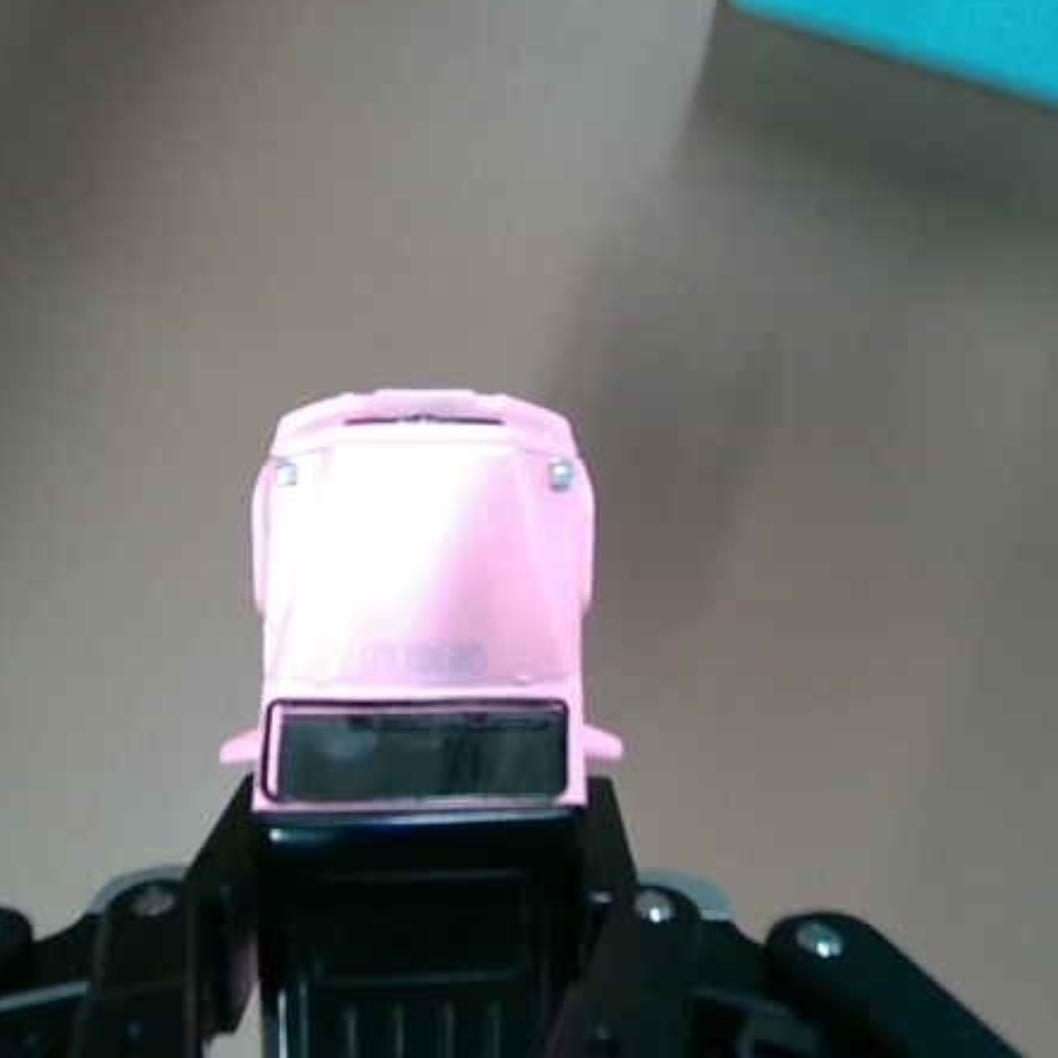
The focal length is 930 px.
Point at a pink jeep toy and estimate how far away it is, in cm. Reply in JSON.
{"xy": [421, 514], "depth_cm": 13.2}
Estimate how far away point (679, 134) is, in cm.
39.0
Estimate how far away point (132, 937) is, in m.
0.11
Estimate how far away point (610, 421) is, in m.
0.38
